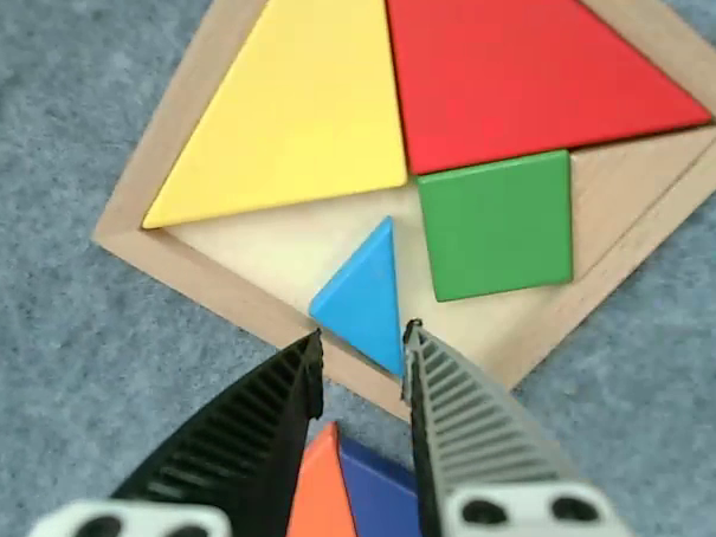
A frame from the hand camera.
Is the spot at column 708, row 57 in front of the spot at column 692, row 316, as seen from the camera?
Yes
Straight-line distance, the small blue triangle near column 363, row 298 to the spot at column 508, row 82?
6.3 centimetres
Report the depth value at the small blue triangle near column 363, row 298.
14.3 centimetres
